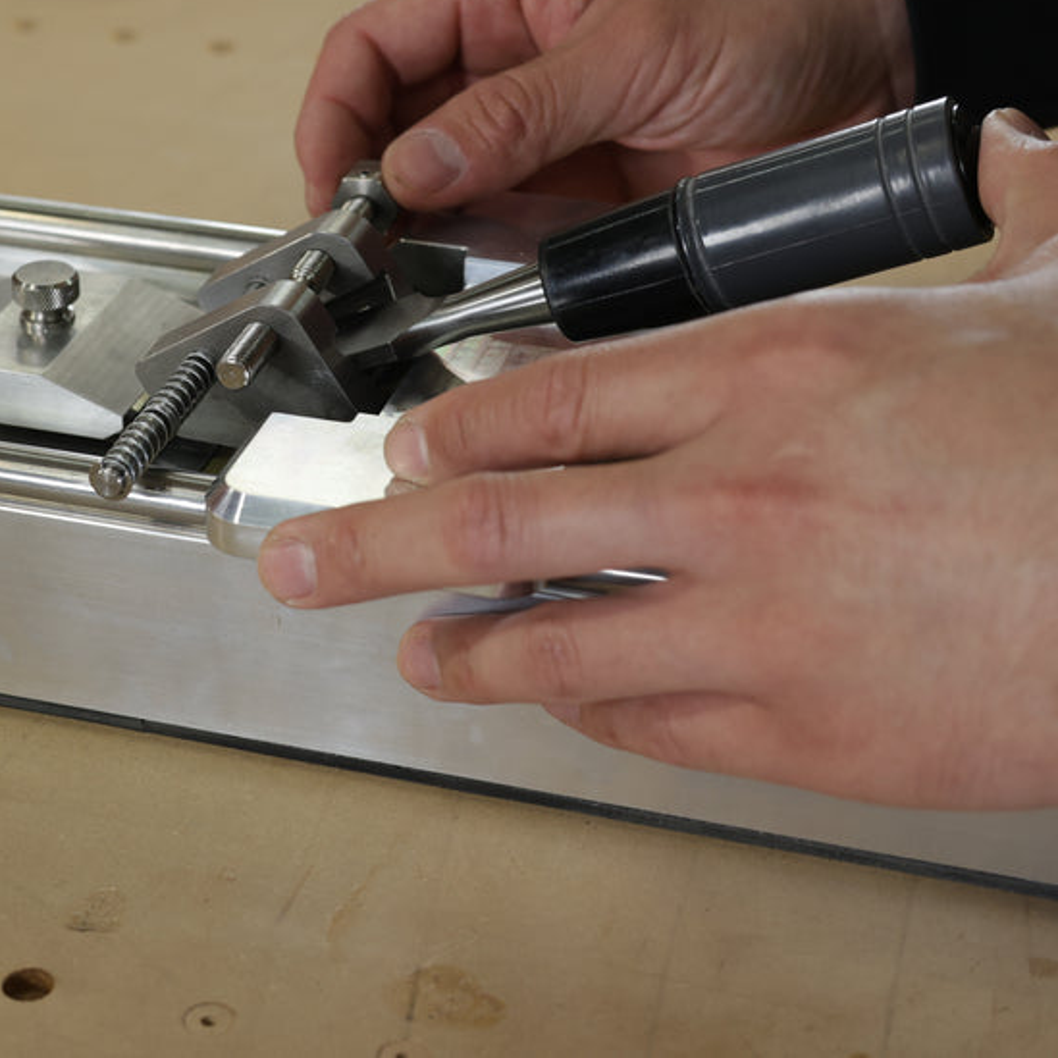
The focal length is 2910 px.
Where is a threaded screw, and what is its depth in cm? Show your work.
Position in the image: (153, 428)
Opposite edges: (97, 494), (209, 357)
Span in pixels = √((209 − 97)² + (494 − 357)²) = 177 px
True span ≈ 4.2 cm
Depth = focal length × true span ÷ span in pixels = 2910 × 4.2 ÷ 177 = 69.1 cm
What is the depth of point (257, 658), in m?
0.718
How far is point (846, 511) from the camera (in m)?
0.600
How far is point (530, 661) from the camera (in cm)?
63.9
